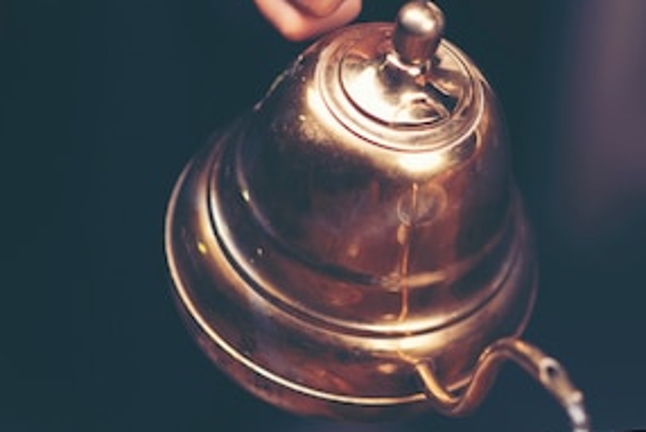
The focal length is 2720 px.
**Question:** What distance is the brass gooseneck kettle from the camera at?
[A] 45.3 cm
[B] 21.6 cm
[C] 10.3 cm
[D] 94.8 cm
**Answer:** D

**Question:** With the gripper opened to 30 cm, will the brass gooseneck kettle fit between the fingers?
[A] No
[B] Yes
**Answer:** B

